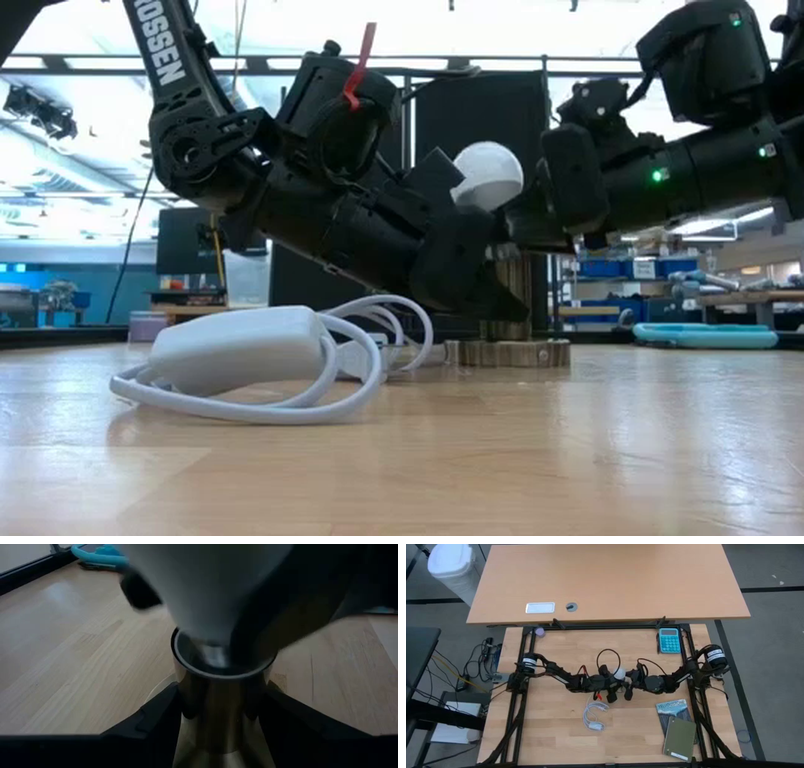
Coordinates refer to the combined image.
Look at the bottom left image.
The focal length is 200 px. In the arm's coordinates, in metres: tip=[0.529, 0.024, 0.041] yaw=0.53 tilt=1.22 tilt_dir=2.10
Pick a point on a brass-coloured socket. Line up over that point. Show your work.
Brass-coloured socket: at (219, 706)
Where the gripper would land: (216, 729)
Gap right in the picture ≈ -0.002 m
Gap up in the picture ≈ -0.022 m, ignoring height (the point only appears above the landing spot because of the viewpoint)
Picture right, in the arm's axes = (cos(yaw), sin(yaw)) = (cos(0.53), sin(0.53)) = (0.863, 0.506)
Picture up, in the arm's axes = (-sin(yaw), cos(yaw)) = (-0.506, 0.863)
Move = gap right × picture right + gap up × picture up = -0.002 × (0.863, 0.506) + (-0.022) × (-0.506, 0.863) = (0.009, -0.020) m
New position = tip + move = (0.529, 0.024) + (0.009, -0.020) = (0.538, 0.004) m
Length of the move = √(0.009² + (-0.020)²) = 0.022 m
Lined up already (within 0.02 m)? 0.022 ≥ 0.02, so no
